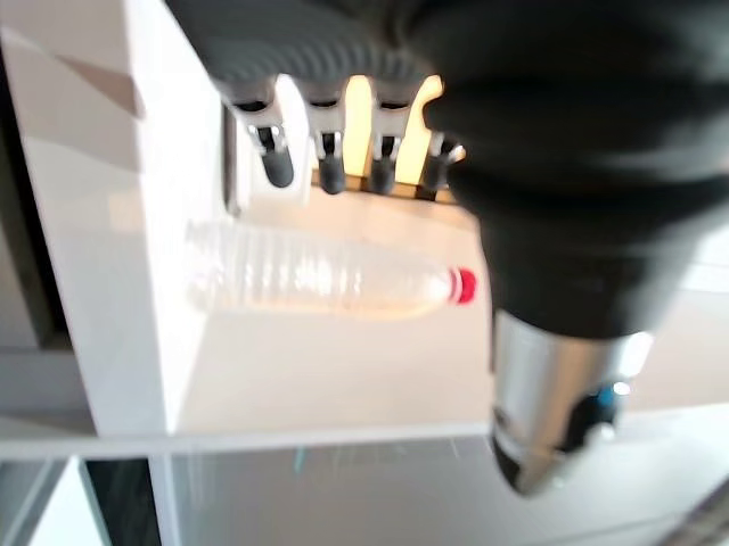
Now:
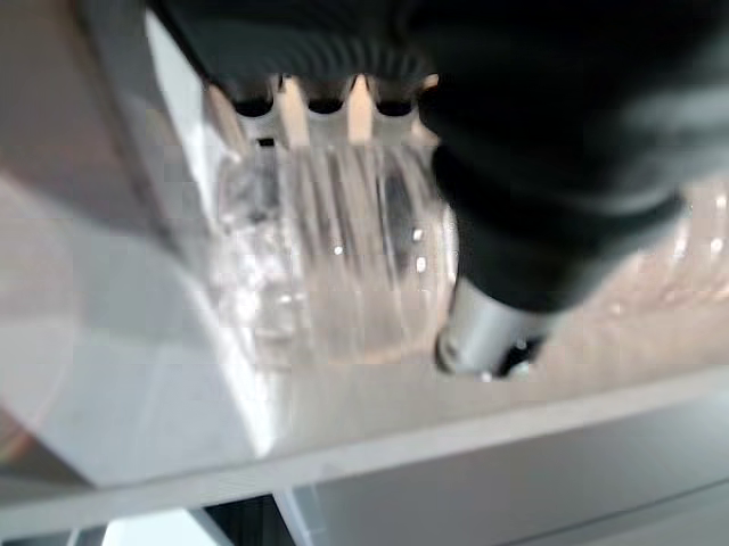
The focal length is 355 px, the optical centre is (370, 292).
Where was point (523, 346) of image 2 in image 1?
on the gripper
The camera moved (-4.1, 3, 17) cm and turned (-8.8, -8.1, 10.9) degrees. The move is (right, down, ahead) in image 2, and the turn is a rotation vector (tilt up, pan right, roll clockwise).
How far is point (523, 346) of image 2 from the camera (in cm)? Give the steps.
In image 1: it moves with the camera, so can't triangulate
Depth ≈ 8.3 cm
